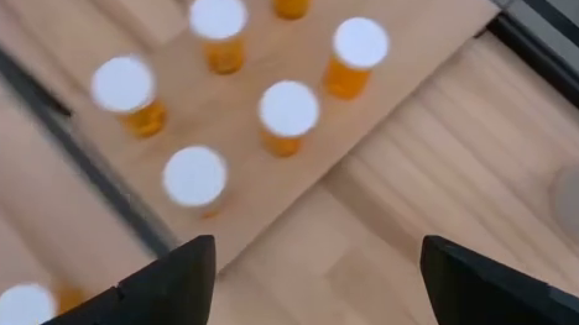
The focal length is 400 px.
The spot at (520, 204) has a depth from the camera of 16.6 in.
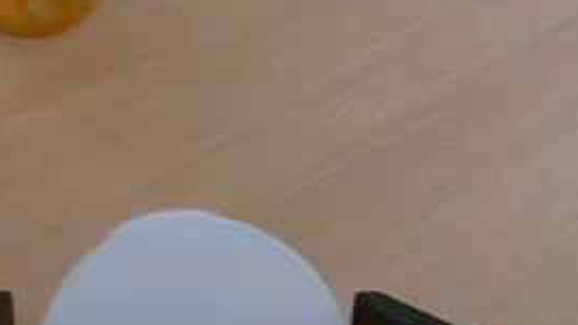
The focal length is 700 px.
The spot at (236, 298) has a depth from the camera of 3.9 in.
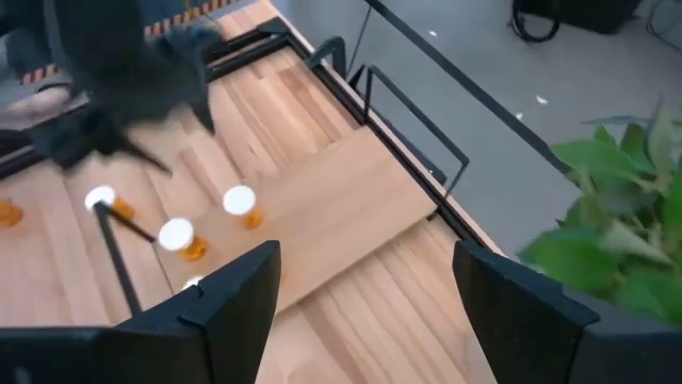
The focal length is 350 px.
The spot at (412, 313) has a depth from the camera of 20.4 in.
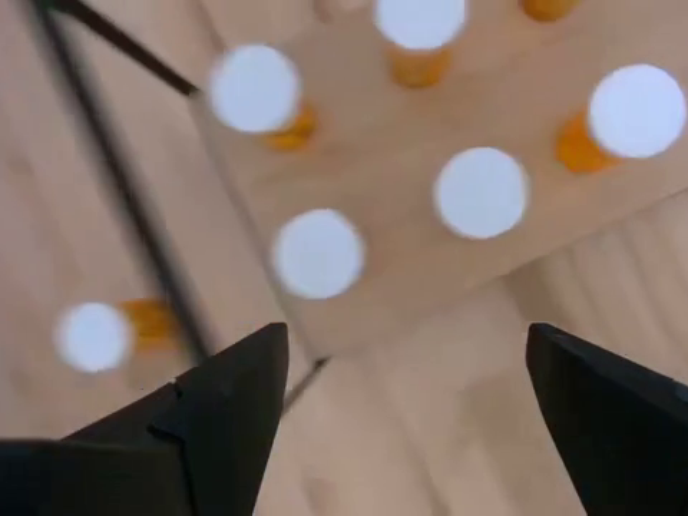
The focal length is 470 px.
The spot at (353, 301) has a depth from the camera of 12.0 in.
